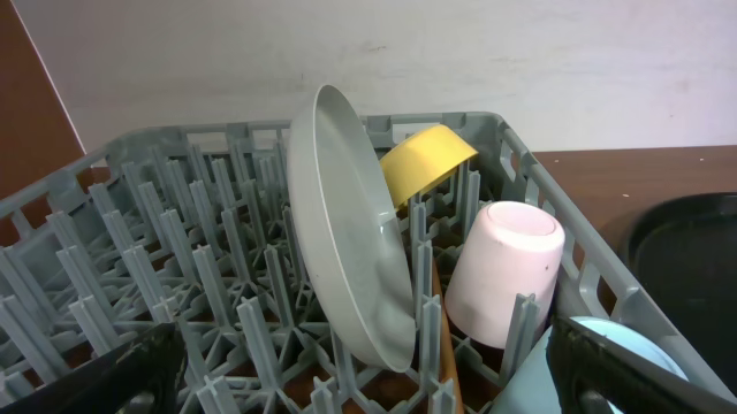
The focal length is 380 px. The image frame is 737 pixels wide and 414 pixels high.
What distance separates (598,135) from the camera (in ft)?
1.920

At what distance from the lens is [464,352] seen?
0.265m

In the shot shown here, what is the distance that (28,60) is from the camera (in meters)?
0.556

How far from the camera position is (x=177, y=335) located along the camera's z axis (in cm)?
9.2

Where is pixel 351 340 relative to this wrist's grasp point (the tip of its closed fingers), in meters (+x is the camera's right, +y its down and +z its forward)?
(-0.007, 0.029, 0.082)

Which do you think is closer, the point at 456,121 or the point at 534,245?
the point at 534,245

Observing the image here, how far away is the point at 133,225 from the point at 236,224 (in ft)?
0.587

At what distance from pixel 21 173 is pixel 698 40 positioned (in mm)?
958

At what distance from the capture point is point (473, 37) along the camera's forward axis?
527 millimetres

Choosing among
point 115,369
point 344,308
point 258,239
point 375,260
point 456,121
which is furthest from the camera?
point 456,121

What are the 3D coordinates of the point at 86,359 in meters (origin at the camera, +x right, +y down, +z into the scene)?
(-0.227, 0.122, 0.297)

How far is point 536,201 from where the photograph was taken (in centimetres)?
33.2

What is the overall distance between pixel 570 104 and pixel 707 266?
0.306 m

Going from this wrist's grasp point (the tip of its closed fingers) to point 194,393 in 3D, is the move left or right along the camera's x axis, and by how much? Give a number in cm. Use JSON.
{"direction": "left", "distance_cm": 11.7}

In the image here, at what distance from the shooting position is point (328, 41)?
54.2 centimetres

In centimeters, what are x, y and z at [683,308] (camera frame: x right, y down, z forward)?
(25.8, 8.3, 30.4)

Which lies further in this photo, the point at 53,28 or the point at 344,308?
the point at 53,28

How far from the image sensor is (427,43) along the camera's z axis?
53.4 centimetres

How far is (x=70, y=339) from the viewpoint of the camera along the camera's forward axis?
301 mm

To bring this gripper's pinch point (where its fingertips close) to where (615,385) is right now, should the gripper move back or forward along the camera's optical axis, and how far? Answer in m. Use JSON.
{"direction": "back", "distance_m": 0.025}

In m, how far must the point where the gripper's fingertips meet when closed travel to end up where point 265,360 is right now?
0.170

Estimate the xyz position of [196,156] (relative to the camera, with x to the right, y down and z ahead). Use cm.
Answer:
(-22.2, -6.6, 47.9)

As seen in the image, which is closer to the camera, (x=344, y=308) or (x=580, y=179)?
(x=344, y=308)

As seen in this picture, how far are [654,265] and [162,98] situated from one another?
691 millimetres

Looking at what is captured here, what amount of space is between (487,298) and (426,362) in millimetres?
60

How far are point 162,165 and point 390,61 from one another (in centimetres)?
34.4

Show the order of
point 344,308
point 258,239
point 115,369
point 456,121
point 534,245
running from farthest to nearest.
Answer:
point 456,121
point 258,239
point 534,245
point 344,308
point 115,369
